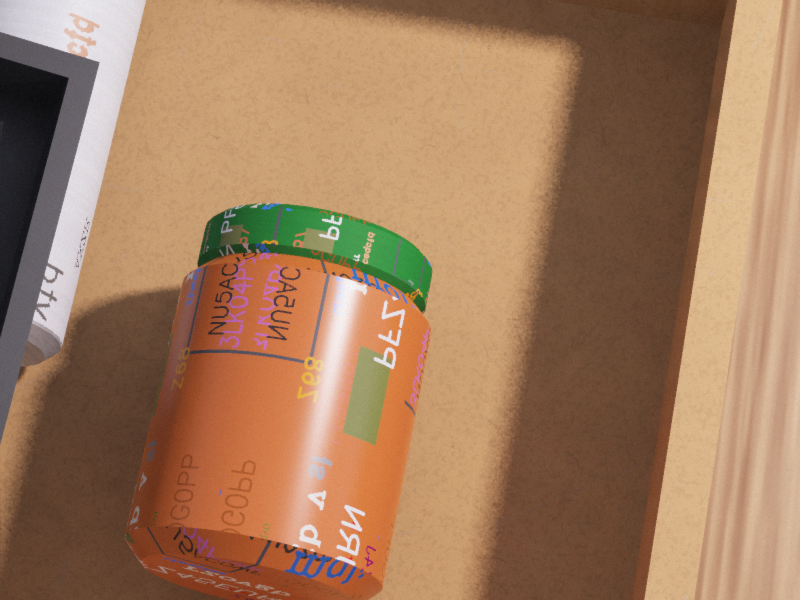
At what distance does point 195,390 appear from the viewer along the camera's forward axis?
0.633 meters

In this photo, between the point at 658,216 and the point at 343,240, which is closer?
the point at 343,240

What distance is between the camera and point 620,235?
0.716 metres

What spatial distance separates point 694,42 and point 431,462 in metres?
0.161

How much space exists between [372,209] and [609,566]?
0.134 m

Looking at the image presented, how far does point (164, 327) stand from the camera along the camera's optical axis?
2.326ft

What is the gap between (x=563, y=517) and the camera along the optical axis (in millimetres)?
688

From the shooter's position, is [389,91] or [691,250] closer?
[691,250]

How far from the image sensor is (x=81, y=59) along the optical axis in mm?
650

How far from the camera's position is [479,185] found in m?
0.722

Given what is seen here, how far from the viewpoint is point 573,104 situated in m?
0.730

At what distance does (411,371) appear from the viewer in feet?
2.134

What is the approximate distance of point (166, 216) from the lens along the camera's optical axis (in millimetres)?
720

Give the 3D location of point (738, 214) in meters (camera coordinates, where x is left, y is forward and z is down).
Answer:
(-0.094, 0.640, -0.024)

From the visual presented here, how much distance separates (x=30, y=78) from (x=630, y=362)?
0.199 metres

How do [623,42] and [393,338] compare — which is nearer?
[393,338]

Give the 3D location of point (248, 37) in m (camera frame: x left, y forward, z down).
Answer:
(0.049, 0.739, -0.084)

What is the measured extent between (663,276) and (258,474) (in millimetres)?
161

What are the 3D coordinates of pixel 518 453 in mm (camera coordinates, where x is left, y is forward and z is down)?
(-36, 694, 46)

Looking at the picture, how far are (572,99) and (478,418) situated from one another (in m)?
0.109

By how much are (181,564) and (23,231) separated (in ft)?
0.344
